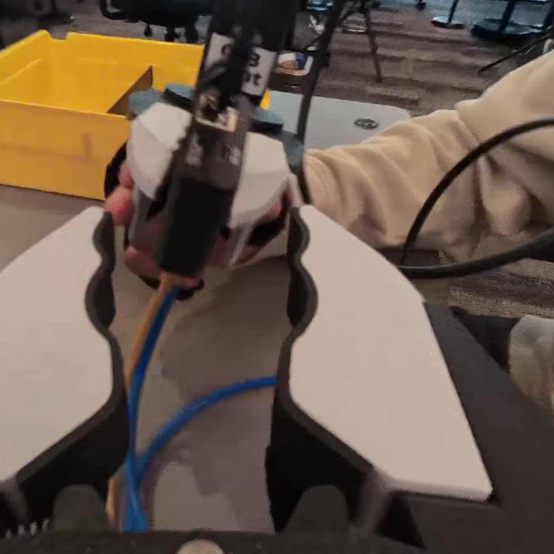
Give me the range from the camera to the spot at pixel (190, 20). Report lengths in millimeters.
1990
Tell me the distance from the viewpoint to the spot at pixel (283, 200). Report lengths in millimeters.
307
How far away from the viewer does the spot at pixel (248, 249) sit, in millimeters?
305
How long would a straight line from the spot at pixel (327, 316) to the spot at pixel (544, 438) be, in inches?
1.4
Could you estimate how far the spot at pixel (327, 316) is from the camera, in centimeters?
9.1
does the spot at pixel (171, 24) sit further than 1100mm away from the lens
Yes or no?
Yes.
